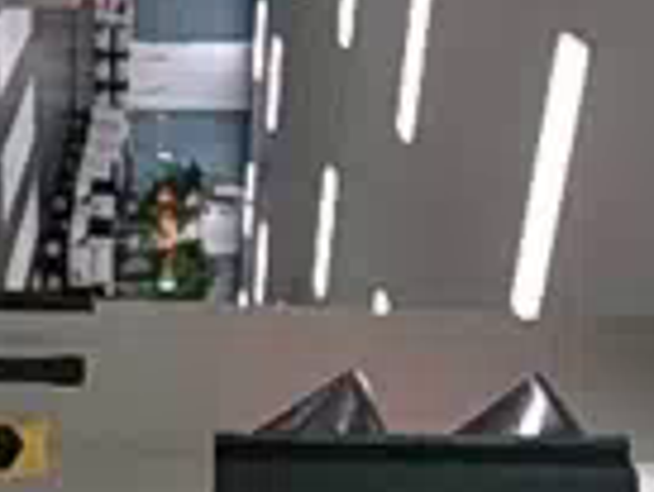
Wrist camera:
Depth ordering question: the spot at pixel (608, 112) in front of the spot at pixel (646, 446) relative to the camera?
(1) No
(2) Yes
1
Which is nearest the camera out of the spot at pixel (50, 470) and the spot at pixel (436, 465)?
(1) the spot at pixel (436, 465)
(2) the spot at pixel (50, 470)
1
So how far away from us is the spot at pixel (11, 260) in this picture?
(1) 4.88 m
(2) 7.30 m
2
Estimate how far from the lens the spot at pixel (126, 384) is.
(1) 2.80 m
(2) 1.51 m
1
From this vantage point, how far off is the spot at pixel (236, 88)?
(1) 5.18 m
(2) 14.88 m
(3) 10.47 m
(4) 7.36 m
2
